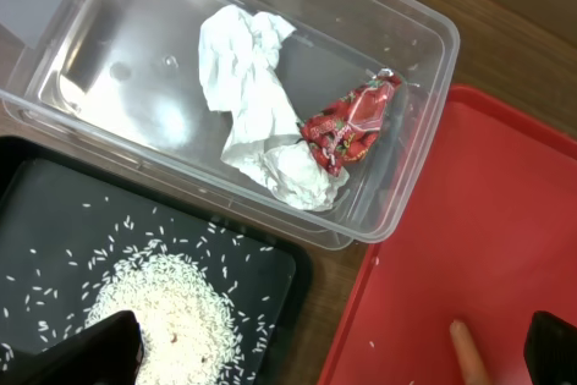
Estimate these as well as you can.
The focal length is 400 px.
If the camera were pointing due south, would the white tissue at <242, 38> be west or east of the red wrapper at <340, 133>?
east

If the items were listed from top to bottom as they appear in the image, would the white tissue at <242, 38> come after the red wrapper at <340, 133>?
no

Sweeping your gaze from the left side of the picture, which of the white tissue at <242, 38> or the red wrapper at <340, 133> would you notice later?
the red wrapper

